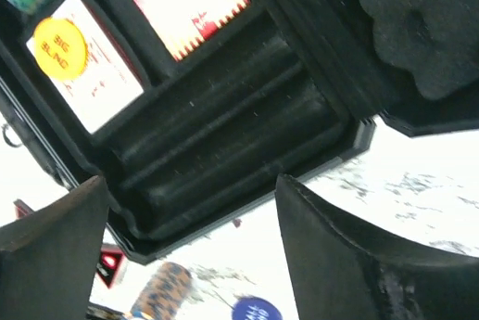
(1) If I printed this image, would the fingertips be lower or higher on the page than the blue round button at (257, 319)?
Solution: Higher
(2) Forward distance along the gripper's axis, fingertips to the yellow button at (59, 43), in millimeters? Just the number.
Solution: 158
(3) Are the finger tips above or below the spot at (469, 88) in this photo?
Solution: Below
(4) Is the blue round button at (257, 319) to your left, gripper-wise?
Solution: Nope
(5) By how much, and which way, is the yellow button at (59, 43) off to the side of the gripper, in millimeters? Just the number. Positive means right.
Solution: -108
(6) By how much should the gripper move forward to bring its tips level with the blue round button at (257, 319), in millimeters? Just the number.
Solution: 5
